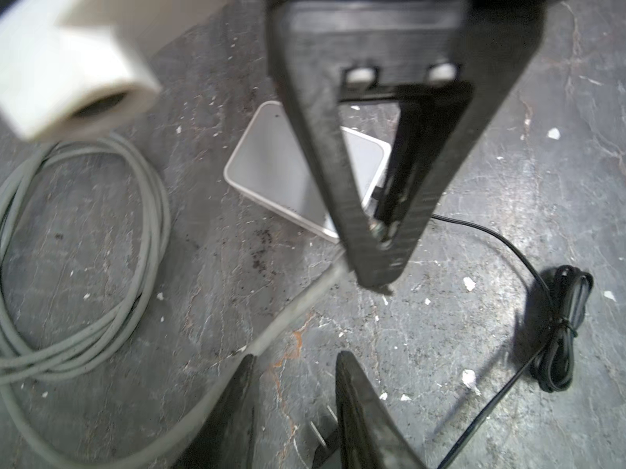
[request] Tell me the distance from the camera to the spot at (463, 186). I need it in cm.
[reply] 18.7
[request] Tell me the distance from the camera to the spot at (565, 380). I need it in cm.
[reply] 14.1
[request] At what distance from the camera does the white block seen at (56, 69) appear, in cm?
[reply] 5.6
